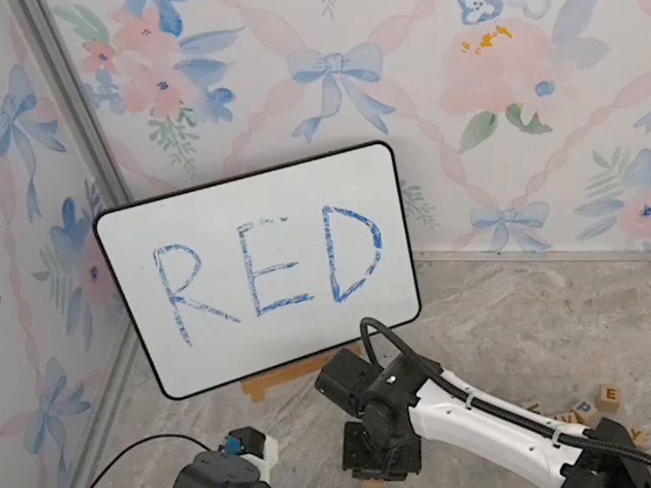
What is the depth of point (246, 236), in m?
0.92
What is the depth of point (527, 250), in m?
1.27
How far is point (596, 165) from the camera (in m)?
1.12
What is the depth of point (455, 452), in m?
0.98
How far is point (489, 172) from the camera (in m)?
1.13
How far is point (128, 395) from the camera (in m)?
1.05
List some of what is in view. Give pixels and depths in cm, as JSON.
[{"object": "whiteboard with RED written", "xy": [249, 274], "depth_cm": 94.2}]
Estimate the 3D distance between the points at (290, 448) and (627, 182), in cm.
73.0
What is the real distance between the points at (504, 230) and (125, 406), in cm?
72.9
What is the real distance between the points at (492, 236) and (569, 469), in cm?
72.7
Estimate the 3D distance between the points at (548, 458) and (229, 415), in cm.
59.4
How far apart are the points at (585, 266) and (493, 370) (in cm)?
30.9
